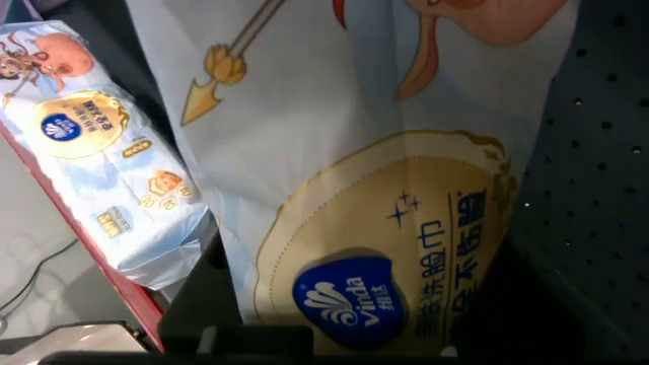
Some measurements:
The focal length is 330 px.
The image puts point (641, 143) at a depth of 22.8 cm.
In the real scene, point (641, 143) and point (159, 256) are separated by 33.4 cm, point to point.
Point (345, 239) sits 6.2 cm from the camera.
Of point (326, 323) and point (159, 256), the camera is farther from point (159, 256).
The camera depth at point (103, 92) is 24.5 cm.
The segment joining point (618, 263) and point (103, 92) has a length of 44.1 cm.
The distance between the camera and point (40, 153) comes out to 22.6 cm.
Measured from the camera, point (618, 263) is 28.5 cm away.
